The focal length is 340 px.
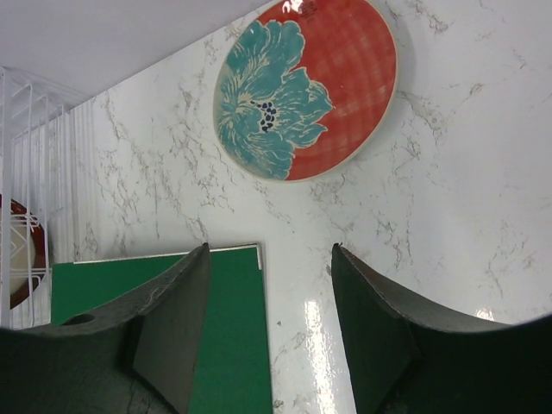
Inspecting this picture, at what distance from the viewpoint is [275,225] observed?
0.380 m

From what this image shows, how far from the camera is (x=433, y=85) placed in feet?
1.048

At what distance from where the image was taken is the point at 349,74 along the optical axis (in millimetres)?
348

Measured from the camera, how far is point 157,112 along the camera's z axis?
498 millimetres

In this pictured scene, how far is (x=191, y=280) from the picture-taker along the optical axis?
0.381ft

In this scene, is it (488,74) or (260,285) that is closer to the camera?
(488,74)

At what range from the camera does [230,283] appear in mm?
380

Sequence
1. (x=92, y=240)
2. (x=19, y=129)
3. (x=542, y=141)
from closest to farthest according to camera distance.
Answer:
(x=542, y=141), (x=92, y=240), (x=19, y=129)

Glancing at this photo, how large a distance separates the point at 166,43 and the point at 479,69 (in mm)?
398

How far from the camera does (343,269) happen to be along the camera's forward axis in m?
0.123

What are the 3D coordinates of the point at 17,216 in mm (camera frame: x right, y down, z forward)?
(-436, 14, 566)

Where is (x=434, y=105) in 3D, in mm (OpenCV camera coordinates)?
(151, -97, 317)

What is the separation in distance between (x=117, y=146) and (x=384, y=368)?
546 millimetres

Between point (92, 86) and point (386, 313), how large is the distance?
61.9 centimetres

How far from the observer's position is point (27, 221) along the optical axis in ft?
1.871

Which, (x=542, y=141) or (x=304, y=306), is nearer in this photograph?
(x=542, y=141)

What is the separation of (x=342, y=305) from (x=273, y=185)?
27.1 centimetres
